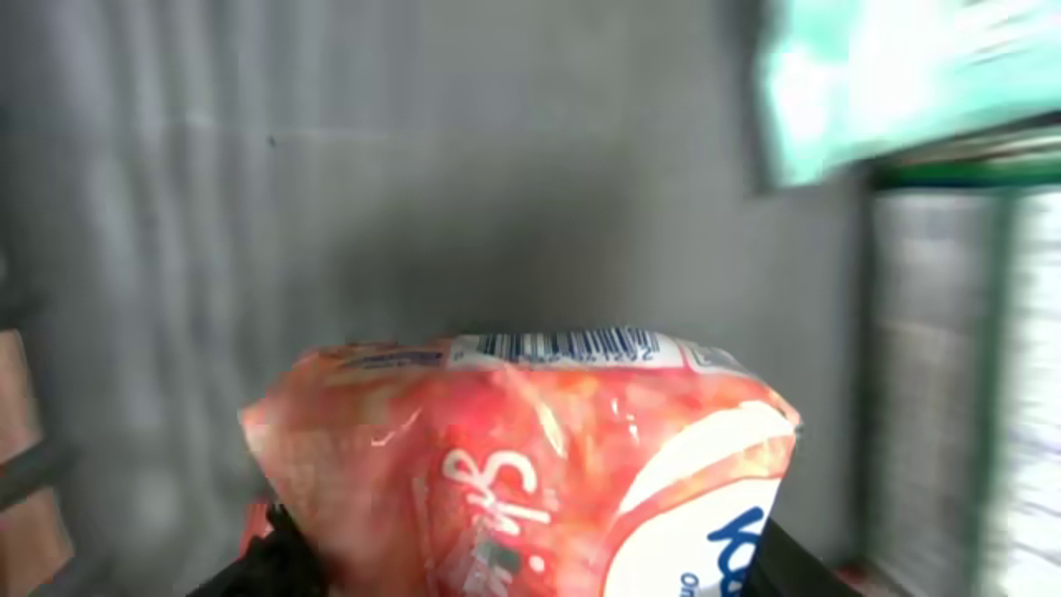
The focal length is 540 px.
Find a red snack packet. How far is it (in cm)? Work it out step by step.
Pixel: (509, 465)
Opposite edges: (259, 462), (788, 462)
Apparent size = 788 - 259 = 529 px
True size ≈ 6.4 cm
Depth = focal length × true size / apparent size = 540 × 6.4 / 529 = 6.5 cm
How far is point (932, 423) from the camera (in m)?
0.11
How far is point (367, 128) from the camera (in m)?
0.10
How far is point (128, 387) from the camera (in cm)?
12.0
